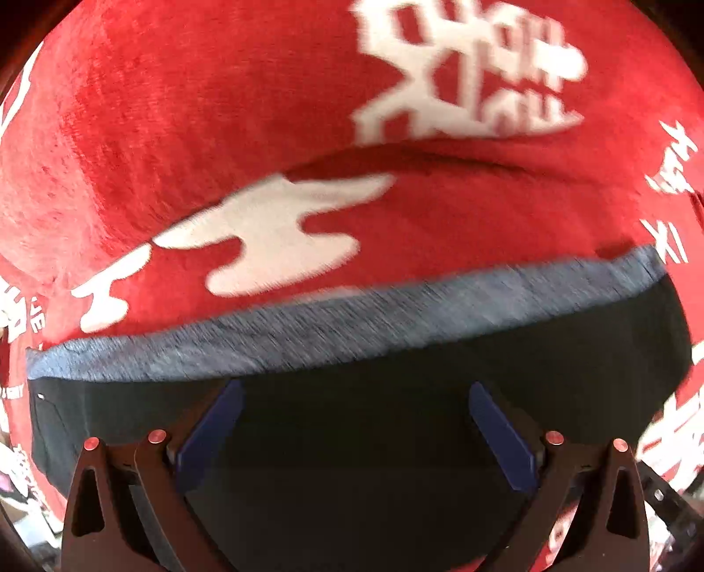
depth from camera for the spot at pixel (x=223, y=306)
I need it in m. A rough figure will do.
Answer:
about 0.15 m
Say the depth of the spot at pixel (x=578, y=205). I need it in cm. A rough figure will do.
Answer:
about 15 cm
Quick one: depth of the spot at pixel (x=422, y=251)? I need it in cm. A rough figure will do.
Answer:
about 15 cm
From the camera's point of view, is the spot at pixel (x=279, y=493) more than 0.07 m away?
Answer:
yes
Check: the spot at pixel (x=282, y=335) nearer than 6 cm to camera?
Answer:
no
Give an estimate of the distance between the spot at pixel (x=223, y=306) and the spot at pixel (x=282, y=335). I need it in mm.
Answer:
about 44 mm
